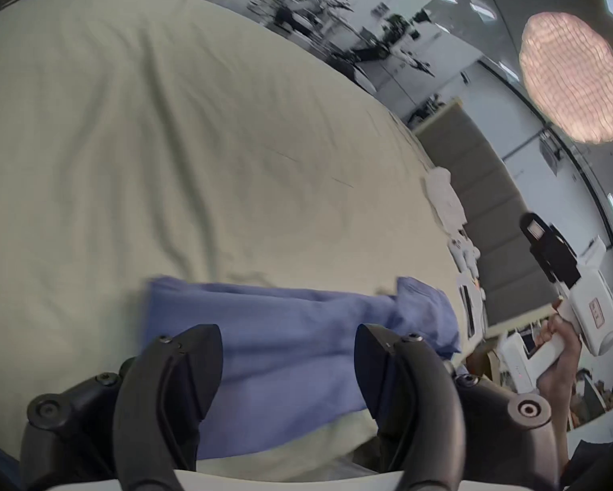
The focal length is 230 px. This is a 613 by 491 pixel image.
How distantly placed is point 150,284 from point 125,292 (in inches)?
0.79

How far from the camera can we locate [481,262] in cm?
83.4

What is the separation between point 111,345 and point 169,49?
0.427m

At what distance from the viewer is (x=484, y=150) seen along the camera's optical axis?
843 mm

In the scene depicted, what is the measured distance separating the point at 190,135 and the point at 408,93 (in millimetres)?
3319

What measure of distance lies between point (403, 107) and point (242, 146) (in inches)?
123.72

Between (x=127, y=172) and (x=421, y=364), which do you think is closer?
(x=421, y=364)

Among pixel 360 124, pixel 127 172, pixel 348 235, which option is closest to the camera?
pixel 127 172

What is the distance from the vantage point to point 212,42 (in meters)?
0.314

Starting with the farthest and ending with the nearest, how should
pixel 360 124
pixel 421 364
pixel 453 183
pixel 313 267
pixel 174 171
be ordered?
pixel 453 183, pixel 360 124, pixel 313 267, pixel 174 171, pixel 421 364

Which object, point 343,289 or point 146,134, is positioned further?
point 343,289

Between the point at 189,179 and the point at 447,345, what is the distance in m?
0.396

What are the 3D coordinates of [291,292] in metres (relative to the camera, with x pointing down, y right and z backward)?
(0.044, -0.014, -0.210)

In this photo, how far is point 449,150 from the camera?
1006 millimetres

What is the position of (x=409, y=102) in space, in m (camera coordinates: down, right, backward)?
(-1.843, 1.404, -2.417)

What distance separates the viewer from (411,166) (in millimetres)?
741

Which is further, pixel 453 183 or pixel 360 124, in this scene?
pixel 453 183

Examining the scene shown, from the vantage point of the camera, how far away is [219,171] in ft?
0.717

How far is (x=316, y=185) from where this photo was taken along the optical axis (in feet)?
1.045

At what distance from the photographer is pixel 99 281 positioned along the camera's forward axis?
113mm

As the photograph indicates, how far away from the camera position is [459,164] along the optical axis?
957 millimetres

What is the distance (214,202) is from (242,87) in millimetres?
249

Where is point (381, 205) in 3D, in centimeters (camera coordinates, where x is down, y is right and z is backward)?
(-7.8, 15.1, -43.4)
